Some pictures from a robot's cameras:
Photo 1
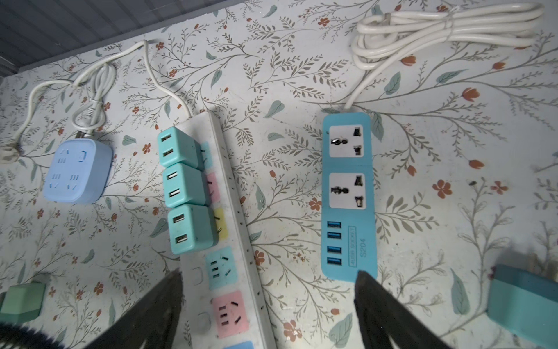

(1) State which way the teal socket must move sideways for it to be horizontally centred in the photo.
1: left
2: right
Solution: 2
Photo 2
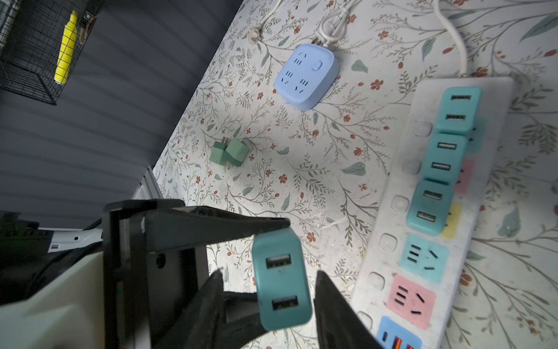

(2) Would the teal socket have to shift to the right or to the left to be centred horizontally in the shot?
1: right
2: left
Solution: 2
